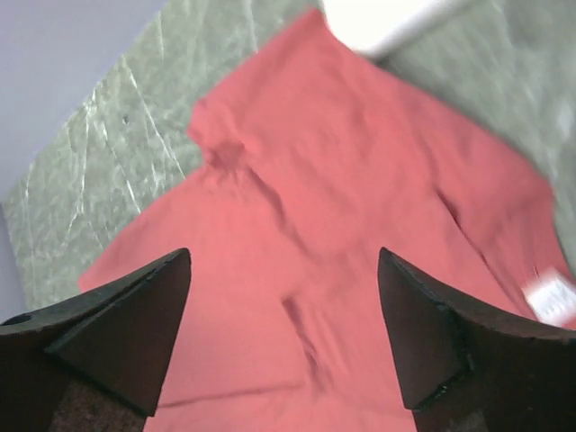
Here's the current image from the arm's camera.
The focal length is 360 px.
distance from camera to pixel [419, 377]: 4 inches
further back: pixel [197, 247] or pixel [453, 141]: pixel [197, 247]
z offset pixel [31, 41] from pixel [109, 337]: 14 inches
range to pixel [312, 62]: 13 inches
